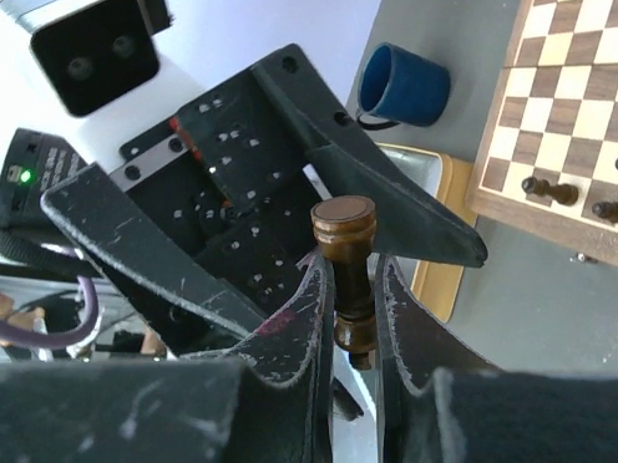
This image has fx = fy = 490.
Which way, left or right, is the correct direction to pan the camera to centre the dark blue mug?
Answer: Right
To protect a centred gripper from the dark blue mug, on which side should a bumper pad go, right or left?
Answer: Right
